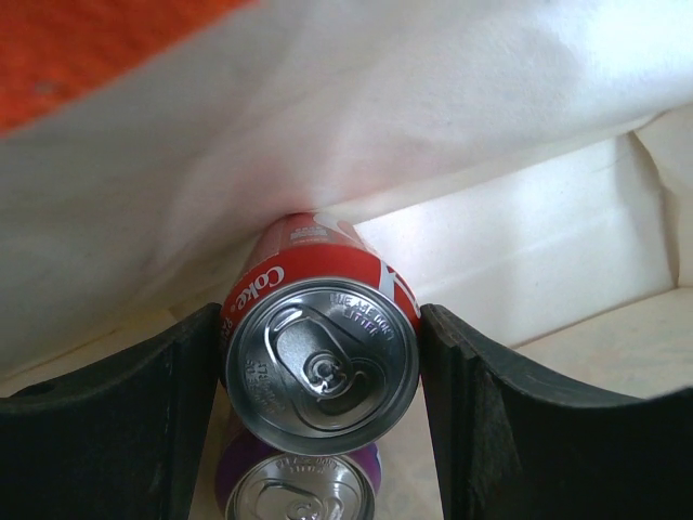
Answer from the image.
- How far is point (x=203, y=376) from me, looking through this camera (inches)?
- It's about 4.6 inches away.
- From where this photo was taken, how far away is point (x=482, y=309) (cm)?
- Estimated at 27.3 centimeters.
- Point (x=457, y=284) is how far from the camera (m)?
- It's roughly 0.270 meters from the lens.
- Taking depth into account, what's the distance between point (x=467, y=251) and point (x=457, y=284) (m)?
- Somewhere around 0.021 meters.
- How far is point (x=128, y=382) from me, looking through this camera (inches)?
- I'd estimate 3.1 inches.
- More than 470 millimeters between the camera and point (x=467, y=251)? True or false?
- False.
